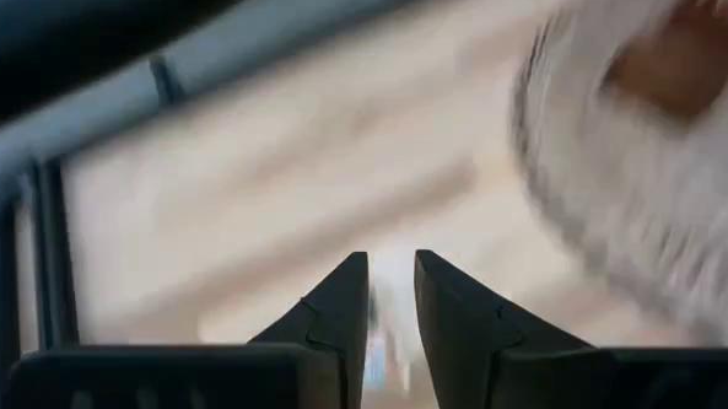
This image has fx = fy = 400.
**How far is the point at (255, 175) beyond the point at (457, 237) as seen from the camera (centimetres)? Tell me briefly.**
Estimated 5.6 centimetres.

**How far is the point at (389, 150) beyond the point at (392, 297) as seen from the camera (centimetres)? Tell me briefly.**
Estimated 5.3 centimetres.

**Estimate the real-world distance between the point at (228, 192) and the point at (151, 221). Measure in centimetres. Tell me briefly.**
I get 8.1 centimetres.

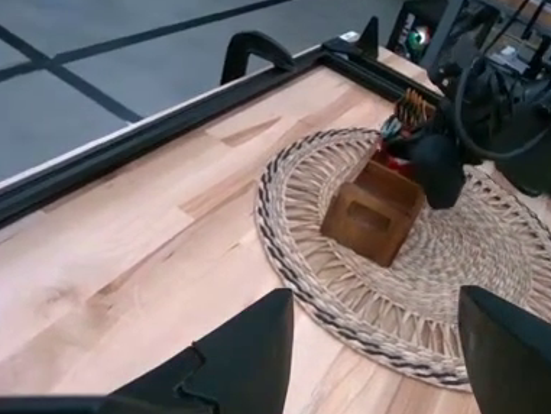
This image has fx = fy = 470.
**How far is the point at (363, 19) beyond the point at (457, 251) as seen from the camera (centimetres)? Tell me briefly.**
Estimated 311.5 centimetres.

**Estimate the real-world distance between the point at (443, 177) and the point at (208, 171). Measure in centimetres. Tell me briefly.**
I get 24.0 centimetres.

